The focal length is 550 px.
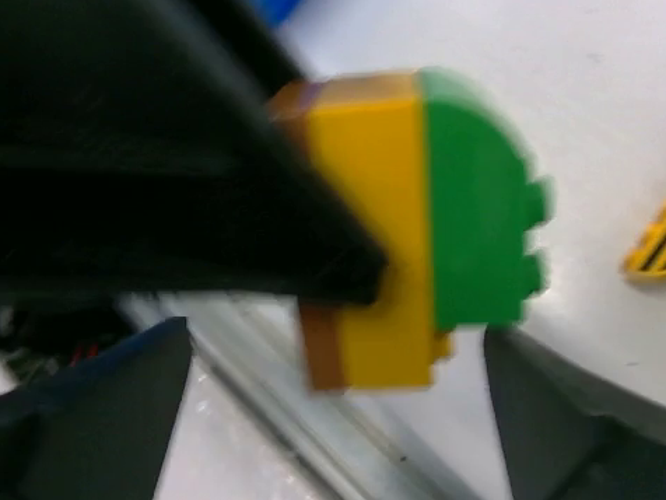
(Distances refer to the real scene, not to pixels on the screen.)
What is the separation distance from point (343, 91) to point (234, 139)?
0.085ft

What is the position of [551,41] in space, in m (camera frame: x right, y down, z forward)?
(0.133, -0.126, 0.329)

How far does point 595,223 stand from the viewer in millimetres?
300

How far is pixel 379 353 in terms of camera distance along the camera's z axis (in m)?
0.113

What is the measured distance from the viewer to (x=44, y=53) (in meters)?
0.087

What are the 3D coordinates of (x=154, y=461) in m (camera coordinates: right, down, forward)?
(-0.040, 0.047, 0.122)

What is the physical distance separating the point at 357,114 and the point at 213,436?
0.316 m

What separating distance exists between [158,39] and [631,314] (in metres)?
0.282

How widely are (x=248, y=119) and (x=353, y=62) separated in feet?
1.016

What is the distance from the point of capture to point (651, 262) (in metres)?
0.259

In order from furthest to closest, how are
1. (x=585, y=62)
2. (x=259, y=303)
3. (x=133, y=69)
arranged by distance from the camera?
(x=259, y=303) → (x=585, y=62) → (x=133, y=69)

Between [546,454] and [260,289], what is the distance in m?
0.059

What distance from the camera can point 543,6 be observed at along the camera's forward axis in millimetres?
335

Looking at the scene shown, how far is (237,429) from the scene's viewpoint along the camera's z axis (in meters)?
0.356

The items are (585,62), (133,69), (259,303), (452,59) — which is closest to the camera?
(133,69)

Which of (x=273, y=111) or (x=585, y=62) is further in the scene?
(x=585, y=62)

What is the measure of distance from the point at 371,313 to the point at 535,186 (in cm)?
4.0

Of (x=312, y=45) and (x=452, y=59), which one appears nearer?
(x=452, y=59)

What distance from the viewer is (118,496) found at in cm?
10.4

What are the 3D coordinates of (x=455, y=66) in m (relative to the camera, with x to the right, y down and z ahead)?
(0.078, -0.117, 0.350)

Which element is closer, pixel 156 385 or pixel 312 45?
pixel 156 385

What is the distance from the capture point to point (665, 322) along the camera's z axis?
0.278 metres

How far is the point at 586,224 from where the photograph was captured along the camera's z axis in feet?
0.990
